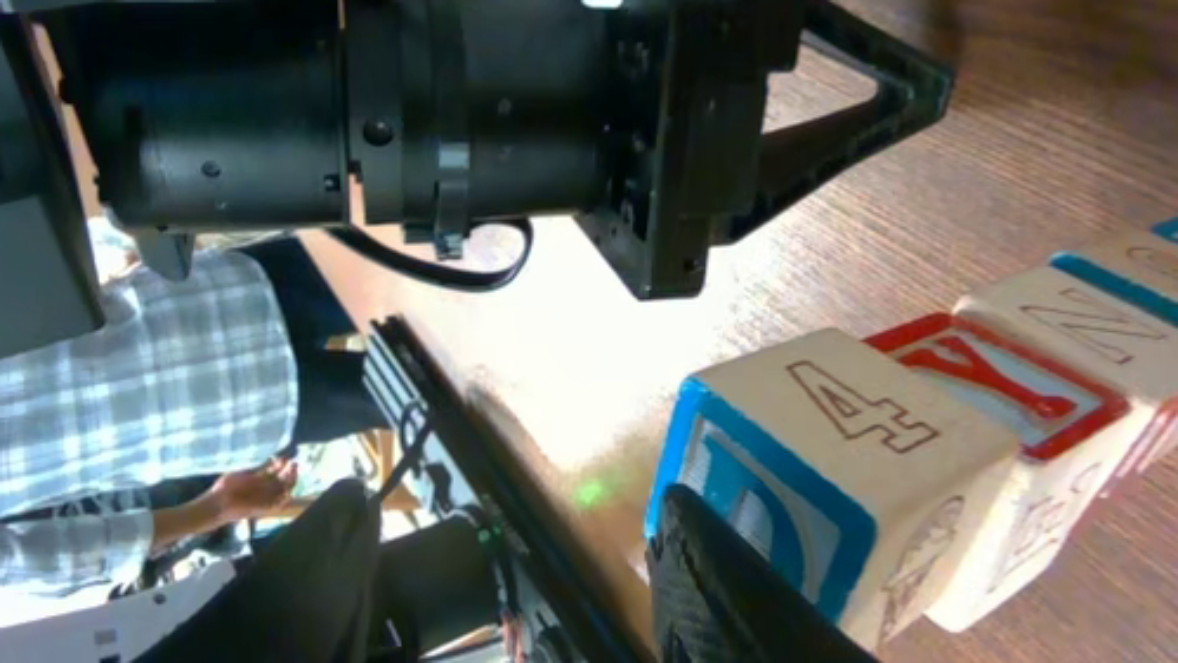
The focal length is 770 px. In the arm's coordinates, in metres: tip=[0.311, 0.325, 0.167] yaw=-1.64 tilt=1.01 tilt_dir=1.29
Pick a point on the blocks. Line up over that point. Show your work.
Blocks: at (867, 442)
Spot straight below the gripper: (1105, 289)
Gap right in the image ≈ 0.023 m (as if seen from straight overhead; perspective puts the point's pixel left of the landing spot)
Gap up in the image ≈ 0.011 m (as if seen from straight overhead; perspective puts the point's pixel below the landing spot)
Image right, in the arm's axes = (cos(yaw), sin(yaw)) = (cos(-1.64), sin(-1.64)) = (-0.069, -0.998)
Image up, in the arm's axes = (-sin(yaw), cos(yaw)) = (0.998, -0.069)
Move = gap right × image right + gap up × image up = 0.023 × (-0.069, -0.998) + 0.011 × (0.998, -0.069) = (0.009, -0.024) m
Goal = tip + move = (0.311, 0.325) + (0.009, -0.024) = (0.320, 0.301) m
Distance to move = √(0.009² + (-0.024)²) = 0.026 m
Lined up already (within 0.02 m)? 0.026 ≥ 0.02, so no
